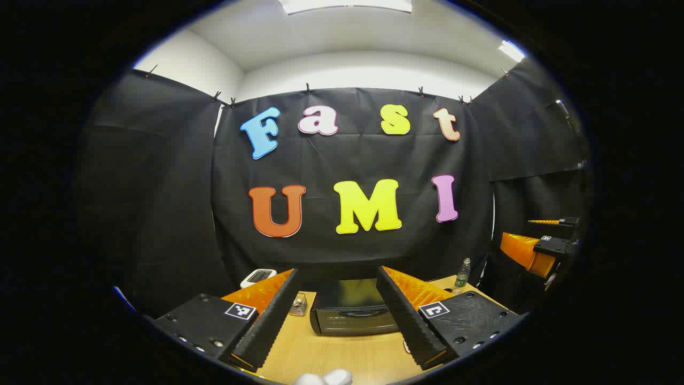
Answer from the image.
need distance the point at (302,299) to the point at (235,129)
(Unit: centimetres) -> Around 113.2 cm
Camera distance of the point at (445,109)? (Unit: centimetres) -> Around 84.9 cm
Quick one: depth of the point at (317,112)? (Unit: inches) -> Around 35.8 in
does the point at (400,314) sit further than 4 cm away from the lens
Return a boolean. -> True
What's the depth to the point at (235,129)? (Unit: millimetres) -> Around 850 mm
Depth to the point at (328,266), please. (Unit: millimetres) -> Around 792 mm
